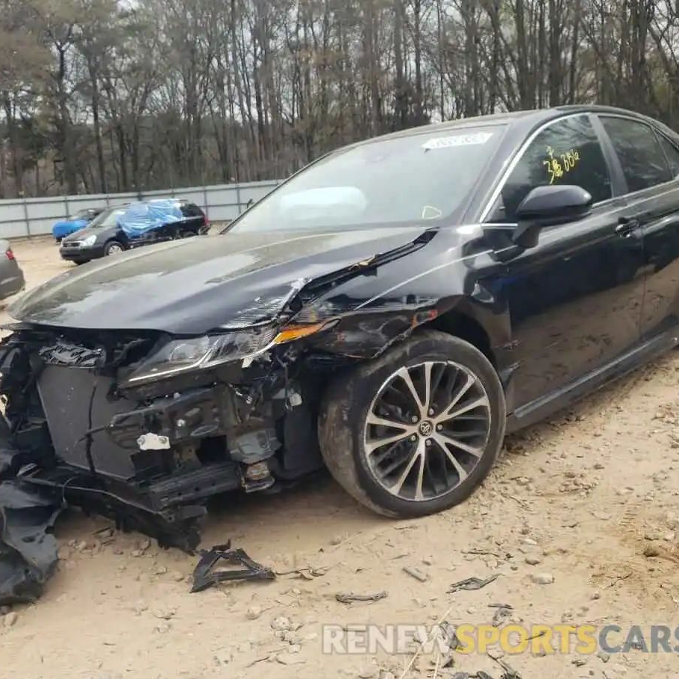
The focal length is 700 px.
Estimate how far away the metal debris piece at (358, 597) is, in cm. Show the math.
Edges: (335, 598), (386, 596)
Real size ≈ 17.4 cm
Size in pixels = √((386 - 335)² + (598 - 596)²) = 51 px
Depth = focal length × real size / size in pixels = 700 × 17.4 / 51 = 238.8 cm
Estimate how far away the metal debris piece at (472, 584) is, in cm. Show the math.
Edges: (450, 586), (494, 580)
Real size ≈ 15.5 cm
Size in pixels = √((494 - 450)² + (586 - 580)²) = 44 px
Depth = focal length × real size / size in pixels = 700 × 15.5 / 44 = 246.6 cm
